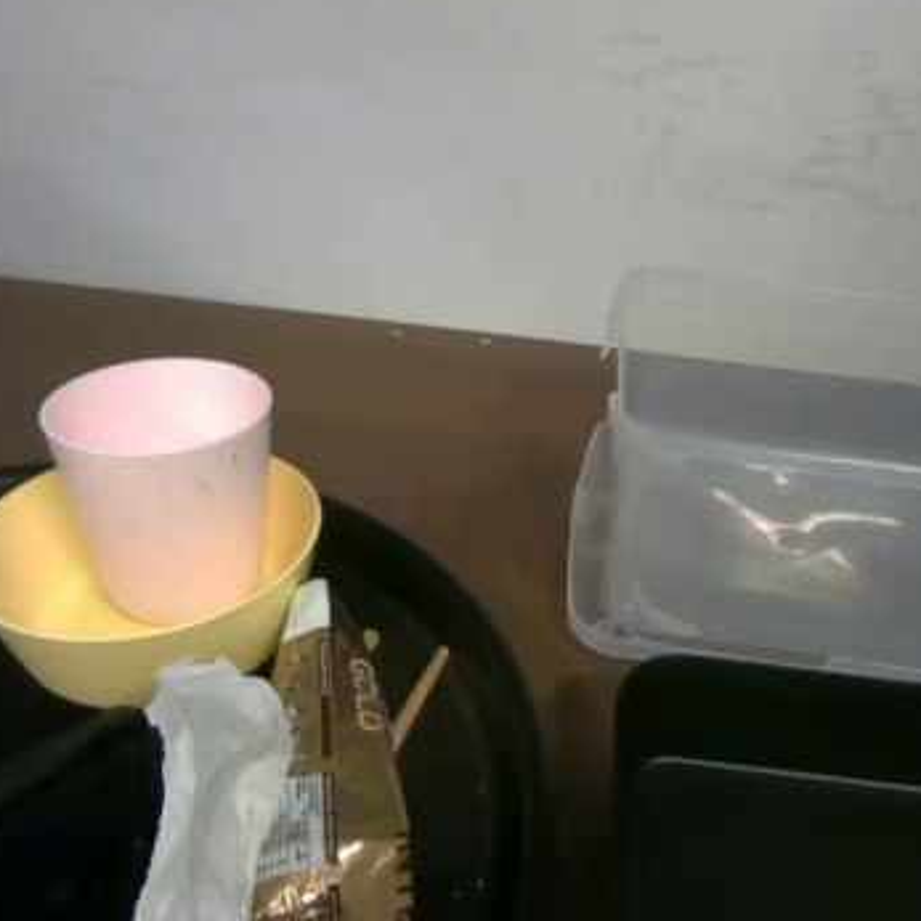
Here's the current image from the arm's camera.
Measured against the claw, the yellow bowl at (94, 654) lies left.
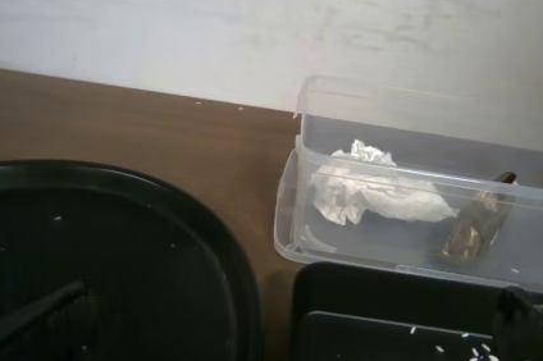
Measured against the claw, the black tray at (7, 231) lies left.
